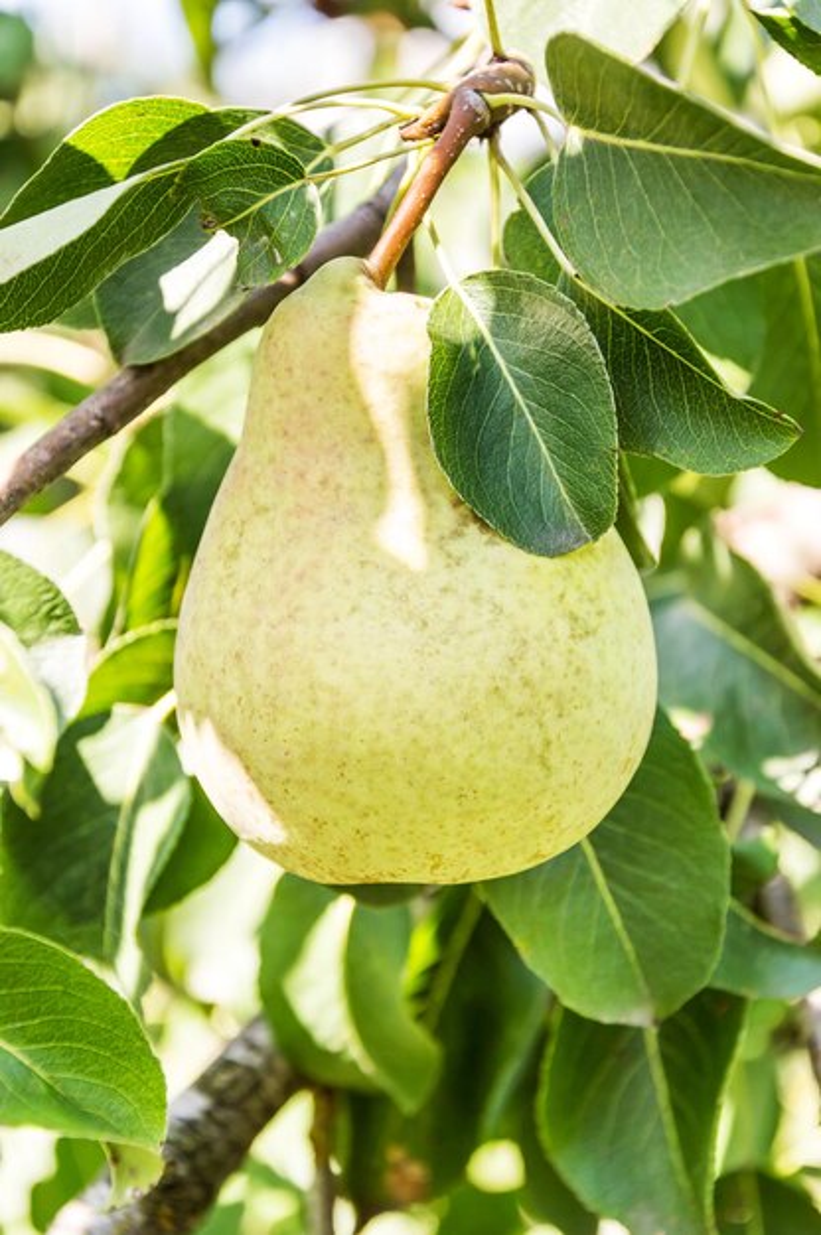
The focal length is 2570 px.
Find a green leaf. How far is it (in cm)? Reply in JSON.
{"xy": [628, 894], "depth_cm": 47.8}
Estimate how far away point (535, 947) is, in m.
0.47
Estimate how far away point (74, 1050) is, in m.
0.40
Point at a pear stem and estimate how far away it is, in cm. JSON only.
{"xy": [447, 148], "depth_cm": 40.1}
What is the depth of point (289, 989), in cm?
57.1
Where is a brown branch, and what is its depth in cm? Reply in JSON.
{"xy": [198, 1143], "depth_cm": 55.2}
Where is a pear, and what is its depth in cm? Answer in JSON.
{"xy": [395, 632], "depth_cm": 38.0}
